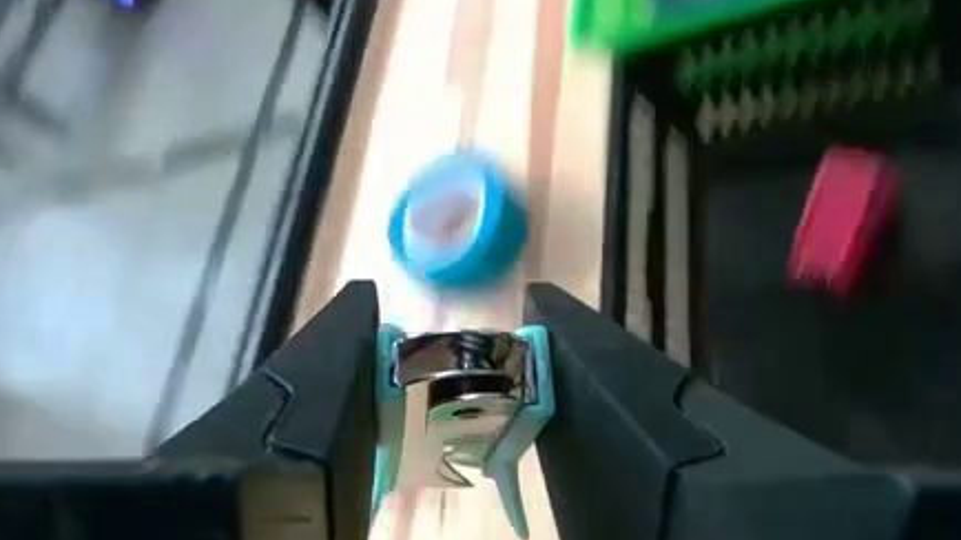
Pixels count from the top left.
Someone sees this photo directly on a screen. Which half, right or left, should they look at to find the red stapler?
right

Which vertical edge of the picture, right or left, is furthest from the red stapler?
left

